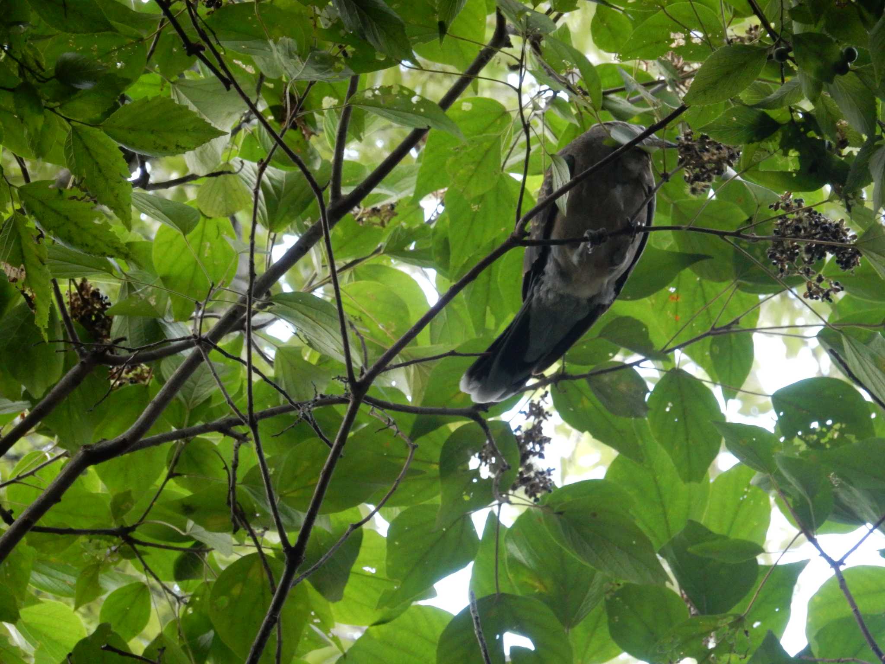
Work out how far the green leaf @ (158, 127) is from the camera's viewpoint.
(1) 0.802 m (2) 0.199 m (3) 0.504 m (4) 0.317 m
1
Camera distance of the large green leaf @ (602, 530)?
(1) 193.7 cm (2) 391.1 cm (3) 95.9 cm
3
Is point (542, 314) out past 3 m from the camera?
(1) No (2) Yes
1
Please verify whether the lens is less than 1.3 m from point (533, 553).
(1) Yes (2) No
1
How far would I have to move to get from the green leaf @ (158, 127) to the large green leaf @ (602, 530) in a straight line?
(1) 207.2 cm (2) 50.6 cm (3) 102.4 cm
2
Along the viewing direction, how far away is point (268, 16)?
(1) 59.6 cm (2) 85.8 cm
2
